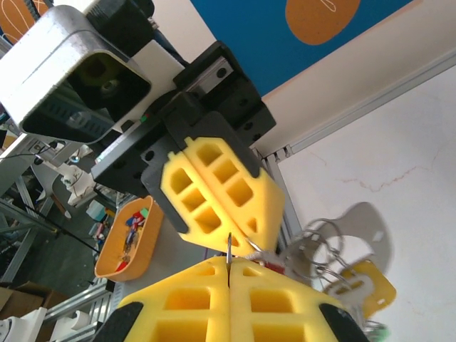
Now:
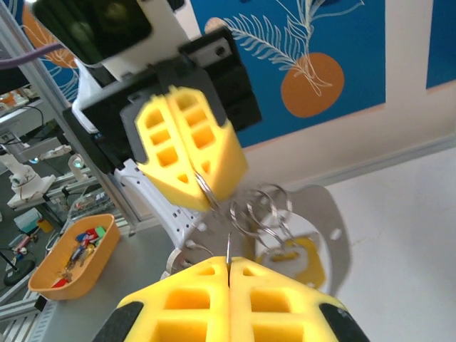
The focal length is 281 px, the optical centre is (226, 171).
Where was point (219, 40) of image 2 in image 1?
moved
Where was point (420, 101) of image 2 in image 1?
out of view
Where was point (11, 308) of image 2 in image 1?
[90, 293]
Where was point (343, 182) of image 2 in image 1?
[382, 107]
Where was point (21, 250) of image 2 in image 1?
[100, 236]
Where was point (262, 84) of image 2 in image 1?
[262, 19]
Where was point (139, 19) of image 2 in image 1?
moved
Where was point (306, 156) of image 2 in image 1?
[334, 87]
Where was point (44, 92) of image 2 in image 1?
hidden
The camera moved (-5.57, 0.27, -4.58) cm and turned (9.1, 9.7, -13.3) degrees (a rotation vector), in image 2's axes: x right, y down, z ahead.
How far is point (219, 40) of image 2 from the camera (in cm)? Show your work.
Same point in image 1: it moved, so can't triangulate
Estimated depth: about 16.9 cm
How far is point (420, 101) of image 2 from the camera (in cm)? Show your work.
Same point in image 1: out of view, so can't triangulate
Estimated depth: about 75.9 cm
